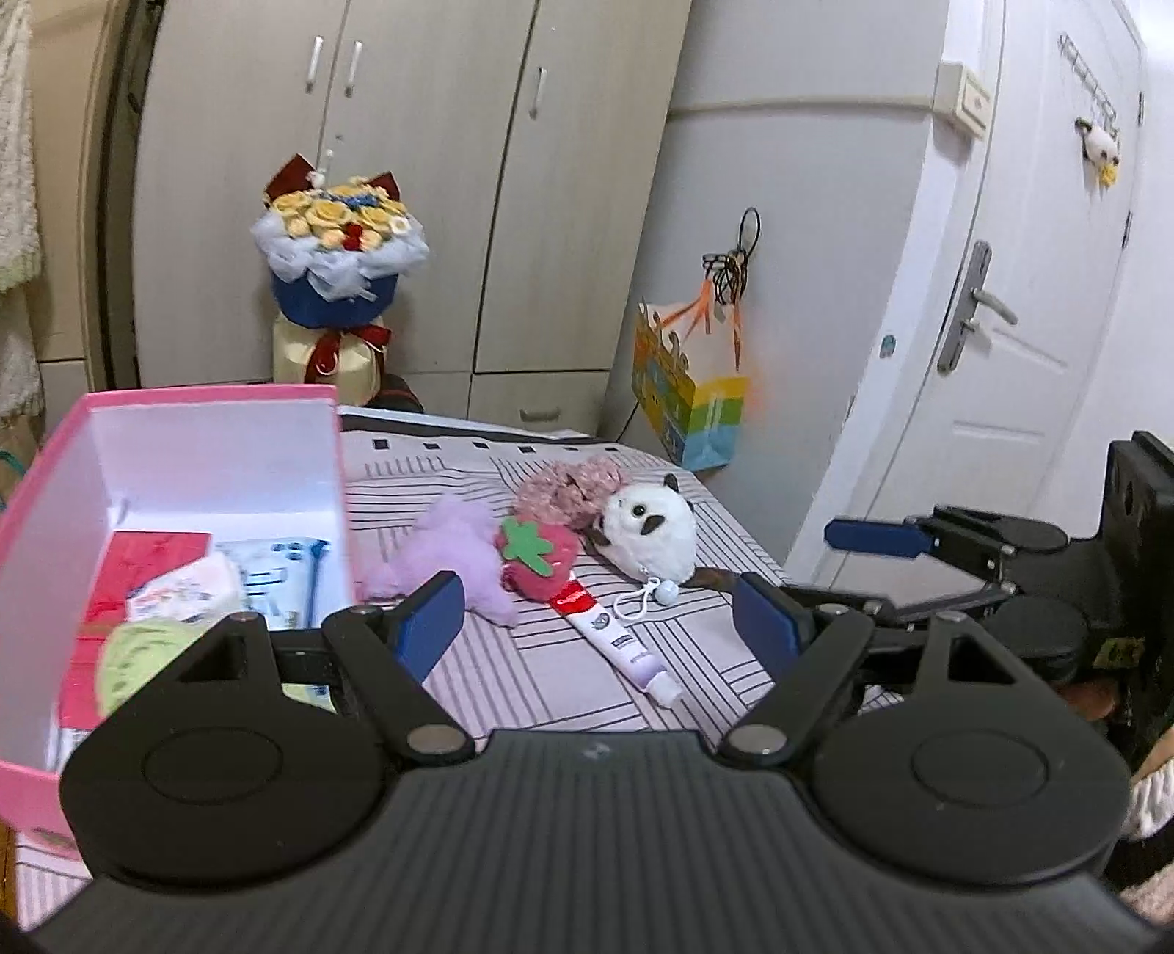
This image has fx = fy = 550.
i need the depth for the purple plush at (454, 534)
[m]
Approximately 0.374 metres.
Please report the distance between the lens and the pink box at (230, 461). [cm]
Approximately 33.9 centimetres.
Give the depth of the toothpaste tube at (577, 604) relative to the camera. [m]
Approximately 0.382 metres.
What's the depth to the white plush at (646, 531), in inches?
Approximately 15.7 inches.
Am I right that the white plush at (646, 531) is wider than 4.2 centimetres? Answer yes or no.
Yes.
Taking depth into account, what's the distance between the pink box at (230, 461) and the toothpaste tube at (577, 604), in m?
Approximately 0.278 metres.
